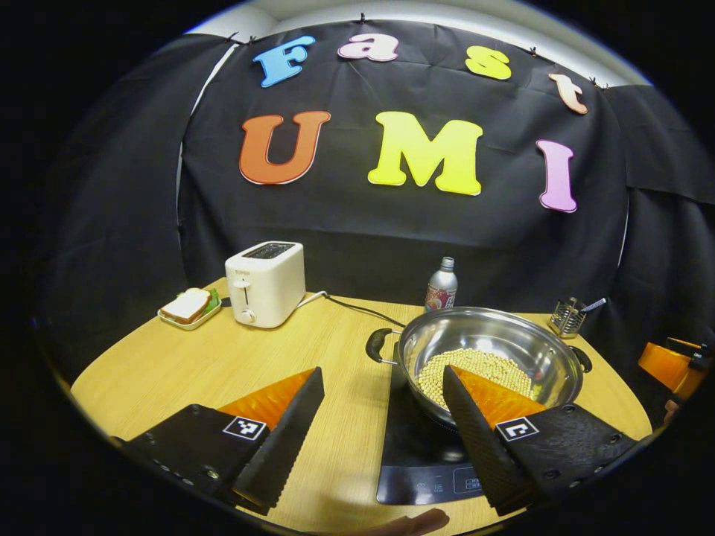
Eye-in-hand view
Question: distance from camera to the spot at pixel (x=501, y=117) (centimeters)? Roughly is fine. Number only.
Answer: 51

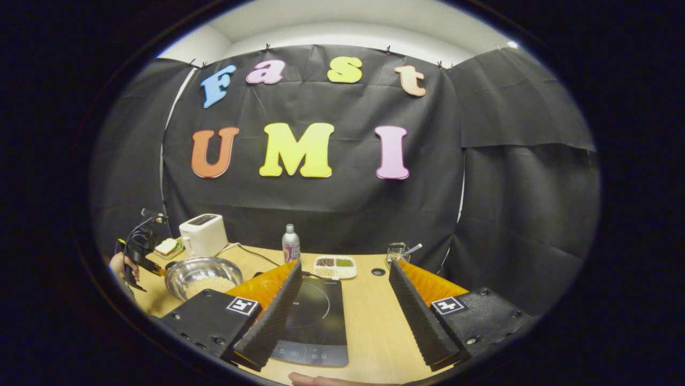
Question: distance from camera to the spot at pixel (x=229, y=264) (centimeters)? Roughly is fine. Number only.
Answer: 45

